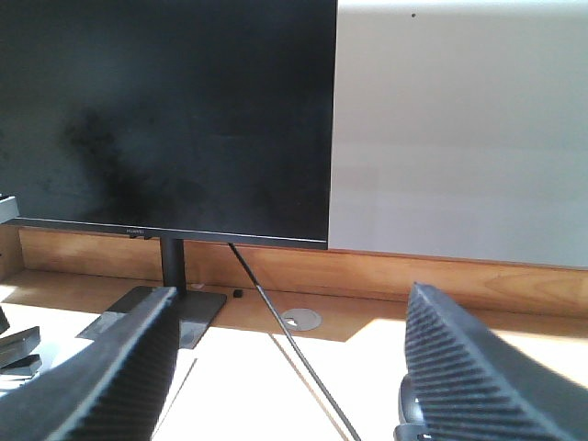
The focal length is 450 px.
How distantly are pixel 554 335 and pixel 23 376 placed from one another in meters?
0.733

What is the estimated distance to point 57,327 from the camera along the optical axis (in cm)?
70.1

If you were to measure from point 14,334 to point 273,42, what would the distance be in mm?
460

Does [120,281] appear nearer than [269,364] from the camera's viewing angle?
No

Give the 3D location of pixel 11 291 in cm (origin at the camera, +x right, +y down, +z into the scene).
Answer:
(-50.4, 15.4, 81.6)

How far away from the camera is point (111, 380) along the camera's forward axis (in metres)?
0.074

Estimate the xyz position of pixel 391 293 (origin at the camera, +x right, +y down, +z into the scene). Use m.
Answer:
(0.170, 0.155, 0.803)

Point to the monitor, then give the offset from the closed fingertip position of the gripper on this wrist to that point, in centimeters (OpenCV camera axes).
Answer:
[165,119], offset (-17.0, -14.3, 48.0)

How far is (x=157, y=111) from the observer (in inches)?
23.59

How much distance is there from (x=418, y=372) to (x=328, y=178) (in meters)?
0.482

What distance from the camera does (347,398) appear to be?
562mm

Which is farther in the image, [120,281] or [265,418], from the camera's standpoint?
[120,281]

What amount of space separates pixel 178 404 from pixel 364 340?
0.920ft

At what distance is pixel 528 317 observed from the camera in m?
0.761

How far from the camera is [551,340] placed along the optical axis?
2.274ft

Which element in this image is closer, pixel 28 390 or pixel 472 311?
pixel 28 390

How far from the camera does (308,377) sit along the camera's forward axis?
597 mm

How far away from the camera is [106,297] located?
80.3cm
